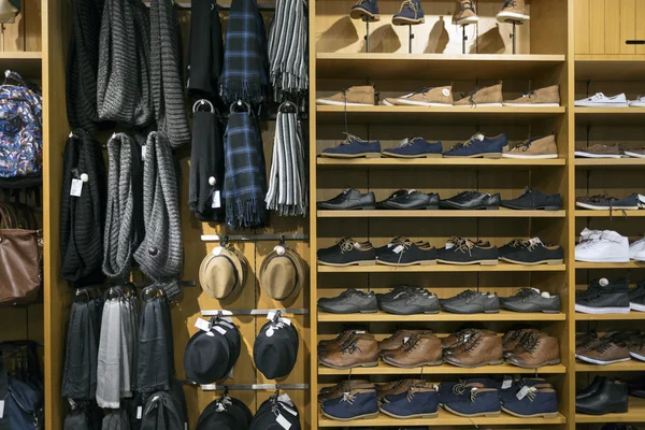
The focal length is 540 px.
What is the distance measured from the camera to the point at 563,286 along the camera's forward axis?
2859 millimetres

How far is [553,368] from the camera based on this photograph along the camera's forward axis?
2.81 meters

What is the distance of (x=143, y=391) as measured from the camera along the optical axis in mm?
2801

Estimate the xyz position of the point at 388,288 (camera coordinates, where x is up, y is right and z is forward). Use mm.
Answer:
(-435, 390, 3184)

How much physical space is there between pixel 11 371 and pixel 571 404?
9.90 ft

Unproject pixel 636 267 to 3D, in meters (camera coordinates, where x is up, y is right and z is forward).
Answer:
(-0.28, 1.69, 2.89)

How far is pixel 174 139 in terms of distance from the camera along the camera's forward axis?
2.92 meters

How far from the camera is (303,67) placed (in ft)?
9.30

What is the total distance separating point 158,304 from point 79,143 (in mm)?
968

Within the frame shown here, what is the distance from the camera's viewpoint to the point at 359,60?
9.19ft

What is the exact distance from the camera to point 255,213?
9.30 ft

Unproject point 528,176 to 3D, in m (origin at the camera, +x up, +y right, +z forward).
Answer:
(0.23, 1.24, 3.24)

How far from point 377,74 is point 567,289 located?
1.56m

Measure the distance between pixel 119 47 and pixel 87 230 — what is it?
38.4 inches

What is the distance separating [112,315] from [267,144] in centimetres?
127

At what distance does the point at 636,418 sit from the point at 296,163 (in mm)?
2233

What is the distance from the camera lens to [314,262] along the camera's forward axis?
2.78 metres

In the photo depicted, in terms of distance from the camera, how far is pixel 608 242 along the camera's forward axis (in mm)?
2869
